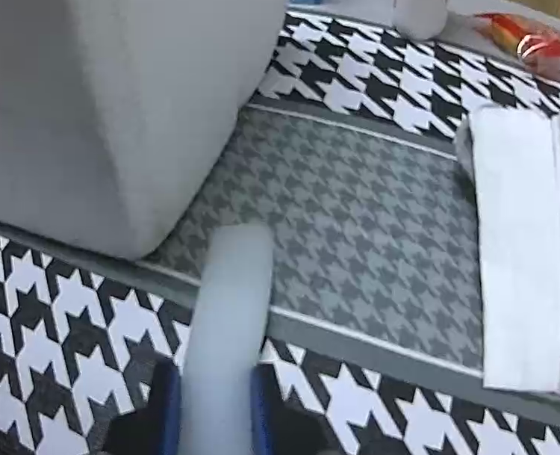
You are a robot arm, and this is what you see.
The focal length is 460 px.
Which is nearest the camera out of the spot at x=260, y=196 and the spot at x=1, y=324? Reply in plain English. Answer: Of the spot at x=260, y=196 and the spot at x=1, y=324, the lower depth value goes to the spot at x=1, y=324.
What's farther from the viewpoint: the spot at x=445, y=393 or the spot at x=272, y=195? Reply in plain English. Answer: Between the spot at x=445, y=393 and the spot at x=272, y=195, the greater distance from the camera belongs to the spot at x=272, y=195.
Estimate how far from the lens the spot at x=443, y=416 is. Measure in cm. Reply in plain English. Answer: The camera sees the spot at x=443, y=416 at a depth of 12.4 centimetres.
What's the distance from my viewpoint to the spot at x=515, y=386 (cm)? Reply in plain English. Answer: Looking through the camera, the spot at x=515, y=386 is about 12.7 centimetres away.
